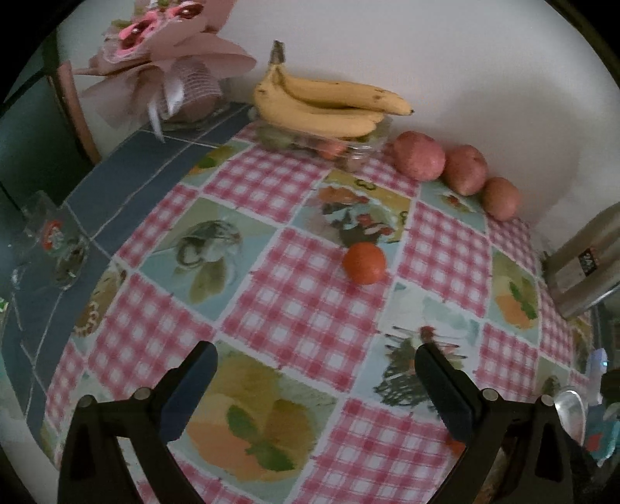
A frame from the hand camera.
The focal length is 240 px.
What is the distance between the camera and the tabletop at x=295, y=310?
20 centimeters.
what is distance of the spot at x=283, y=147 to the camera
30 centimeters.
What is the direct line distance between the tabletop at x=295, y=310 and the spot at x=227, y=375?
8 centimeters.
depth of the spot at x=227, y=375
17 centimeters.
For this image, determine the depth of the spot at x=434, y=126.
29 centimeters.
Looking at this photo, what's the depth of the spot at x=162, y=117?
23 centimeters.
